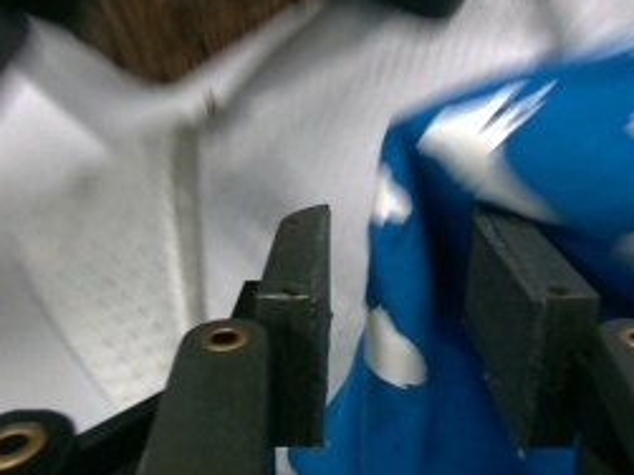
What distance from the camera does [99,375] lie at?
162mm

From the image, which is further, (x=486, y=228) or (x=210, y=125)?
(x=210, y=125)

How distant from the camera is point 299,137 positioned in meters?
0.209

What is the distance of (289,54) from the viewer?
9.71 inches

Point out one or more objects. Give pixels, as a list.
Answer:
- blue cloth (627, 165)

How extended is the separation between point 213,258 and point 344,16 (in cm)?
14.2

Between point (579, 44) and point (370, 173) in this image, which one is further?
point (579, 44)

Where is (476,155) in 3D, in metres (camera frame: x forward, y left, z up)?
(0.089, -0.026, 0.014)

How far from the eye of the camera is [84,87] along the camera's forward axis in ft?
0.834

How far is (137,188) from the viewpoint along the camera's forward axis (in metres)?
0.207

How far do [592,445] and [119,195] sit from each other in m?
0.181

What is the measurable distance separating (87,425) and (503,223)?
122 millimetres

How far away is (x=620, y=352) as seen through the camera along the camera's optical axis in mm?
61

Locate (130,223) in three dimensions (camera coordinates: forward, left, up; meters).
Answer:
(0.197, 0.065, 0.005)

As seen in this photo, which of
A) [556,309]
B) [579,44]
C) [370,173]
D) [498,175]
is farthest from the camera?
[579,44]

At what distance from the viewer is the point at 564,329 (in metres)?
0.067

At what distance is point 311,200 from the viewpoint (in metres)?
0.188

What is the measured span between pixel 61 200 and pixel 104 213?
0.068 feet
